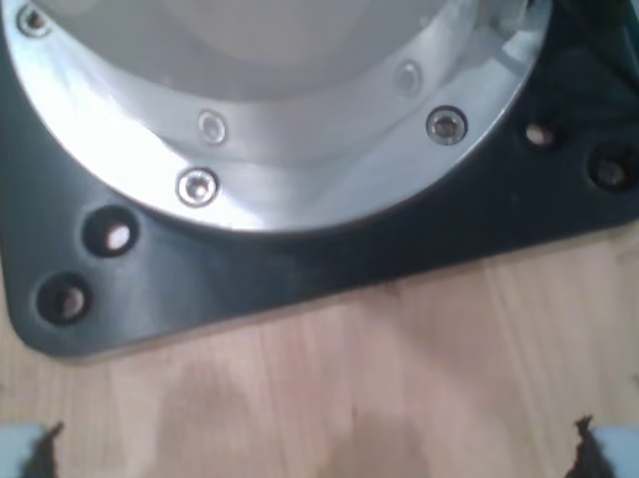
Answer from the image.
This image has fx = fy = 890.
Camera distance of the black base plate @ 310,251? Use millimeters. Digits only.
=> 194
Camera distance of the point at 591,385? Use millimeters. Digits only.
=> 190
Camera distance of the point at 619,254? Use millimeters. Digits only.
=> 195
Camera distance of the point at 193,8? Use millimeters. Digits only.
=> 120
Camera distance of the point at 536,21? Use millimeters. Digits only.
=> 189
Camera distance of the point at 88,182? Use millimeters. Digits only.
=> 200
